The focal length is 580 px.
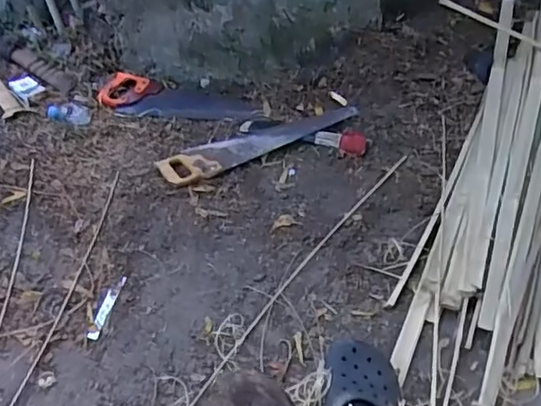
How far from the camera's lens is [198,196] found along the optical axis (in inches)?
54.53

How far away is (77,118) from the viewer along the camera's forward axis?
1.573 metres

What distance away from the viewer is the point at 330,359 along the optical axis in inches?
38.98

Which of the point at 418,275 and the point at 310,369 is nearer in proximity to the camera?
the point at 310,369

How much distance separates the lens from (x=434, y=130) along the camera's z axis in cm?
144.5

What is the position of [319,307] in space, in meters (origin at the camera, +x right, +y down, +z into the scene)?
(0.096, 0.208, 1.146)

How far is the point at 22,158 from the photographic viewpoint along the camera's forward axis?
57.60 inches

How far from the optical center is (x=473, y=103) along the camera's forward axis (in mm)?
1464

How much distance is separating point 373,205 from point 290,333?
39.2 centimetres

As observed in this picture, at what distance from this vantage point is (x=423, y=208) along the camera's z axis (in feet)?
4.233

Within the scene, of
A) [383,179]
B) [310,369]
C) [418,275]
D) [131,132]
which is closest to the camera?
[310,369]

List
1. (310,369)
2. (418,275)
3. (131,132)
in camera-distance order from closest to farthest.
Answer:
(310,369)
(418,275)
(131,132)

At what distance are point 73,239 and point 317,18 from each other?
86.2cm

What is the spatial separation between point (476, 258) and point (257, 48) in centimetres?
86.7

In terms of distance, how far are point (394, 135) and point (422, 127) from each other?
0.251ft

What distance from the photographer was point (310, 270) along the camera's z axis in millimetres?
1212

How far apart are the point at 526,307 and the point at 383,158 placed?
0.505 m

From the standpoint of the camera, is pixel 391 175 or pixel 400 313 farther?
pixel 391 175

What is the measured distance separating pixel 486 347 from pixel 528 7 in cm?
122.0

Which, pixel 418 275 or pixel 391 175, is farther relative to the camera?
pixel 391 175

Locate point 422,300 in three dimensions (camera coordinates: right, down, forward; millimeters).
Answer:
(292, 188, 1115)

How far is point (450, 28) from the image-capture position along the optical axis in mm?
1661

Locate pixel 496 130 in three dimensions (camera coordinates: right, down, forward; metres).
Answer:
(0.540, -0.174, 1.379)
